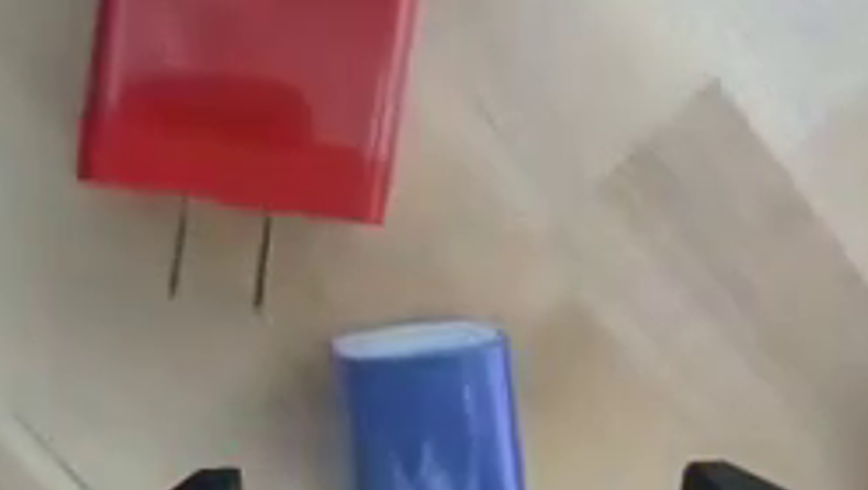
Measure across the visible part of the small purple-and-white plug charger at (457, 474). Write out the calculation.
Physical size ~ 2.6 cm
Opposite edges: (352, 486), (519, 467)
Apparent size = sqrt((519 - 352)**2 + (486 - 467)**2) = 168 px
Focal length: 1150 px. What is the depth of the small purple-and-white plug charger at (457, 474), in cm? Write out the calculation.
Depth = focal length * physical size / apparent size = 1150 * 2.6 / 168 = 17.8 cm
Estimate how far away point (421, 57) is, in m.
0.191
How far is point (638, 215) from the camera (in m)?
0.202
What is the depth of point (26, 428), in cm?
19.1
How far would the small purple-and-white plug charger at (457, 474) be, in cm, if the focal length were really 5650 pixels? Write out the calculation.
Depth = focal length * physical size / apparent size = 5650 * 2.6 / 168 = 87.4 cm
